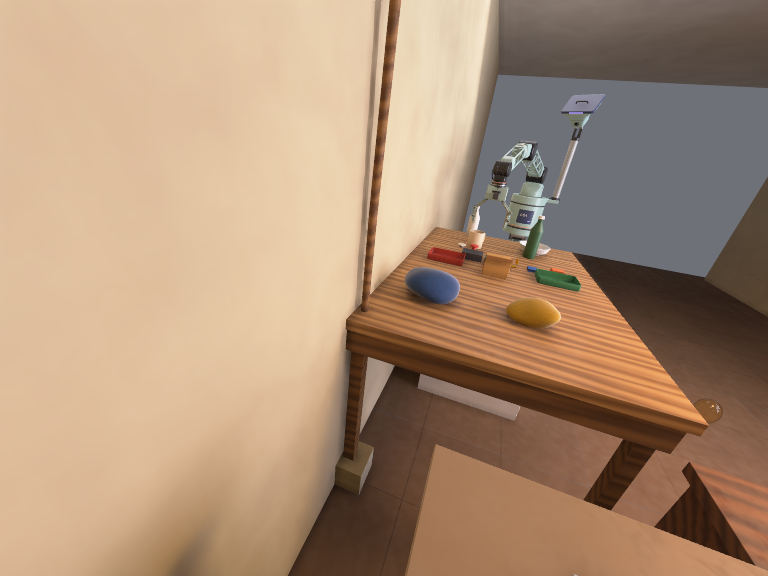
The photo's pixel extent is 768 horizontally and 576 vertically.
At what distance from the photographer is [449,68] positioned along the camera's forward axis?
151.3cm

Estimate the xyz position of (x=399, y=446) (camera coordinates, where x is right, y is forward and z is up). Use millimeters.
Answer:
(80, 1543, -819)

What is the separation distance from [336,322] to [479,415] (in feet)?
4.302

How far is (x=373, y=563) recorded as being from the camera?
1.099 m

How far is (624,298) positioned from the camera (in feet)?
12.356

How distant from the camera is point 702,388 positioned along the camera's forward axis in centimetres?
226.8

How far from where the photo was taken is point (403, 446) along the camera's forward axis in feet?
5.070

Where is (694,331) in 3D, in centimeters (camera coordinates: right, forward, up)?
(326.4, 313.7, -45.7)

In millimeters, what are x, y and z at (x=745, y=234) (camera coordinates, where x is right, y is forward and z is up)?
(5269, 4349, 780)

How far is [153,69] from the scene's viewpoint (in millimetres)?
300

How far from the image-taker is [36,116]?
0.767 ft

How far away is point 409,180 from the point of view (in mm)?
1307

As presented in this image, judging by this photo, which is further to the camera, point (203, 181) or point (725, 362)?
point (725, 362)

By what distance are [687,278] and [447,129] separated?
5.536 metres

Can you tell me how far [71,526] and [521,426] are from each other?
1906 mm

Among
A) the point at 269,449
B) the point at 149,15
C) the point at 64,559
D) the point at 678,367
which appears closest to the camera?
the point at 149,15

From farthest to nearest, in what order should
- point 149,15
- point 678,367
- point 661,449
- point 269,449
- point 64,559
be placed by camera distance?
point 678,367, point 661,449, point 269,449, point 64,559, point 149,15

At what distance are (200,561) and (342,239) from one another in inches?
28.78

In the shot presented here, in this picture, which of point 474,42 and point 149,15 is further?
point 474,42

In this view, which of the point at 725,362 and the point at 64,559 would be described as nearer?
the point at 64,559

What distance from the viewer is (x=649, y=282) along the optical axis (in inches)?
175.78

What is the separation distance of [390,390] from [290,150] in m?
1.646

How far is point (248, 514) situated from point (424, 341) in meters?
0.609
